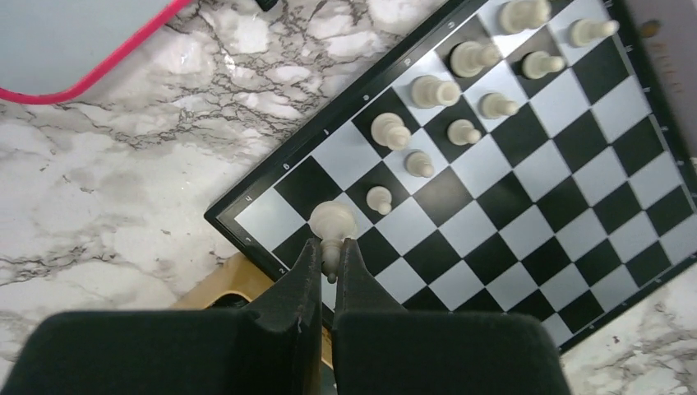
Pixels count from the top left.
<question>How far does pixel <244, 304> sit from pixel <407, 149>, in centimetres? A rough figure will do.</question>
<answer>Estimated: 15 centimetres.</answer>
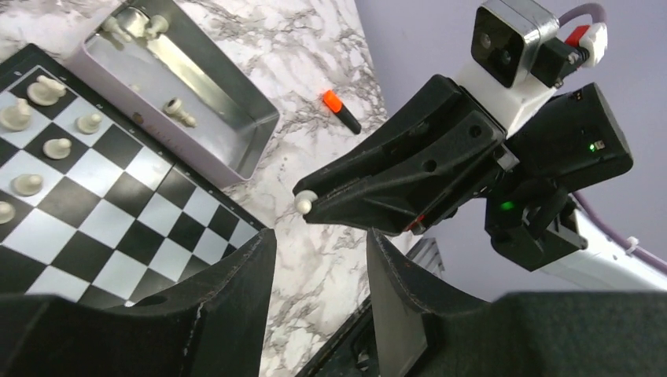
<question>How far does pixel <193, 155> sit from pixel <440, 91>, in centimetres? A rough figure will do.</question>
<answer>Estimated: 25 centimetres.</answer>
